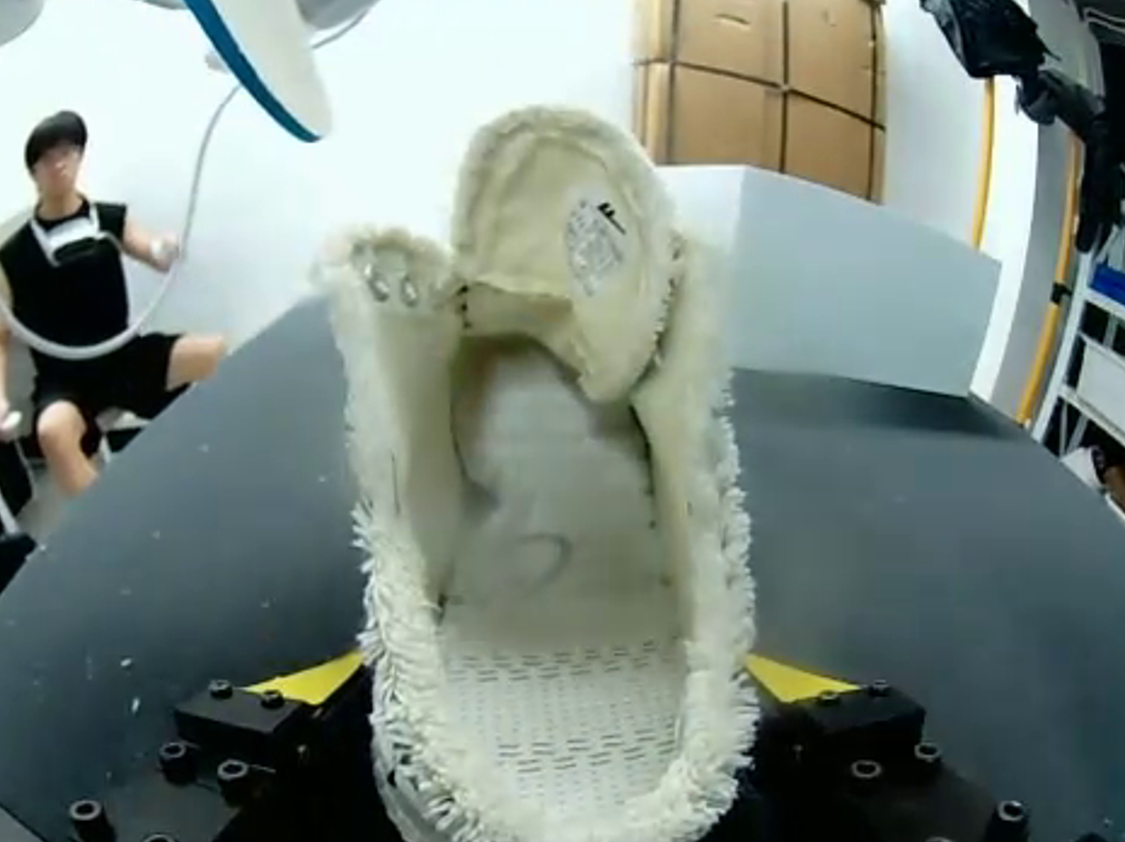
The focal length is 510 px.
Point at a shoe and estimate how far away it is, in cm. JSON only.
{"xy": [555, 613], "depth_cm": 12.1}
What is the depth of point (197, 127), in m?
1.024
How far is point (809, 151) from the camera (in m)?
1.119
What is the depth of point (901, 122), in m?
1.040
